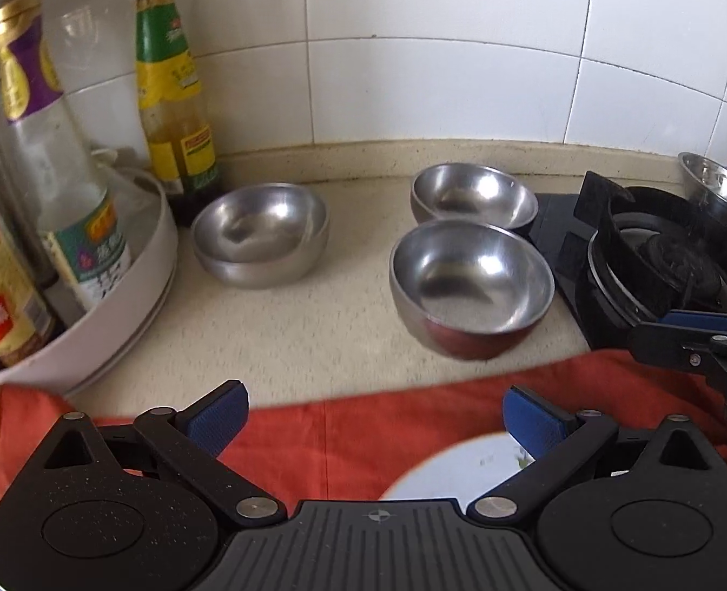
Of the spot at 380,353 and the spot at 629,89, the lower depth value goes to the spot at 380,353.
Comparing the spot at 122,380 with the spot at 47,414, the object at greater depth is the spot at 122,380.
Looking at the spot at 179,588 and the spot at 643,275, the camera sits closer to the spot at 179,588.
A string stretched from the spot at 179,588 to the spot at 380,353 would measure 10.0 inches.
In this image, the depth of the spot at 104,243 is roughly 9.5 inches.
